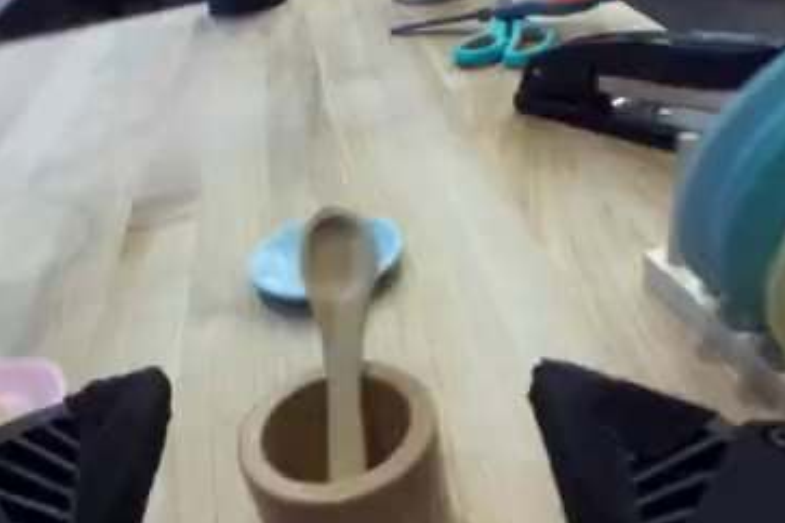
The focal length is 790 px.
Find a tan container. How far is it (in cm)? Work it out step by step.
Pixel: (344, 498)
Opposite edges: (262, 515), (445, 481)
Size in pixels = sqrt((445 - 262)^2 + (515 - 481)^2) = 186 px
Real size ≈ 5.2 cm
Distance from the camera = focal length * real size / size in pixels = 790 * 5.2 / 186 = 22.1 cm
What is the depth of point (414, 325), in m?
0.347
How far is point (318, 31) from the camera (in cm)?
72.6
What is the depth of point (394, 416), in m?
0.234
